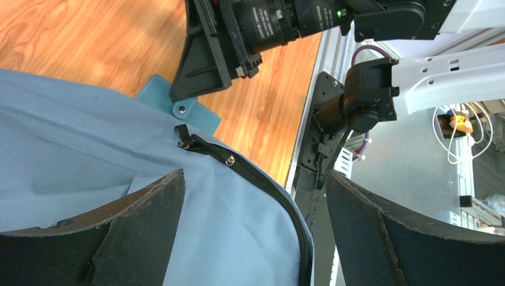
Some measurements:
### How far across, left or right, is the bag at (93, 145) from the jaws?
Something like 13.6 cm to the left.

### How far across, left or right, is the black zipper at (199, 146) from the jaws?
Something like 5.8 cm to the left.

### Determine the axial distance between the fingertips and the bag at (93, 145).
Approx. 5.4 cm.

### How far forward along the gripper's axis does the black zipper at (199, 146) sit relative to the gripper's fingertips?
Close to 8.4 cm.

